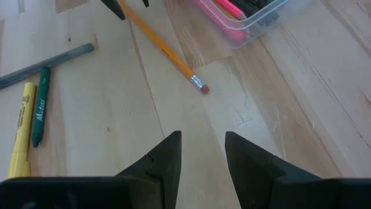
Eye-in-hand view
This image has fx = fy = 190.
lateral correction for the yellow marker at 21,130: Left.
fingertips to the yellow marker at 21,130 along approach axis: 2.6 in.
